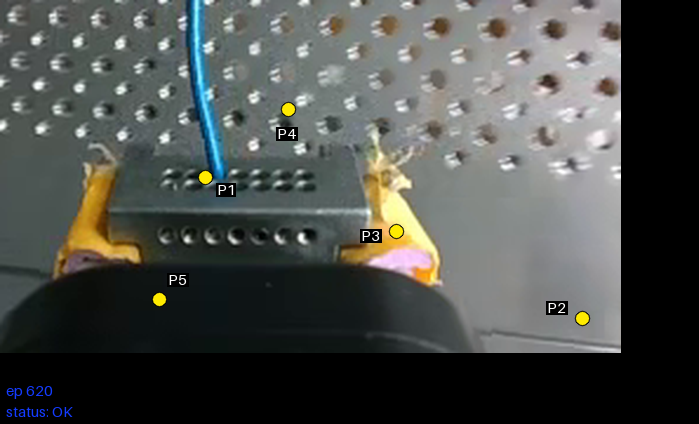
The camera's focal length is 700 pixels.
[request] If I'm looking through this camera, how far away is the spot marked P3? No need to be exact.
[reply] 12 centimetres
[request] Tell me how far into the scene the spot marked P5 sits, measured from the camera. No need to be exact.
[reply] 8 centimetres
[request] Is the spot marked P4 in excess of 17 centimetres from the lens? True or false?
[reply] true
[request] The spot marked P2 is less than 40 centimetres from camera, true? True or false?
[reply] true
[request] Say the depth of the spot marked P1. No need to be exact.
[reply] 12 centimetres
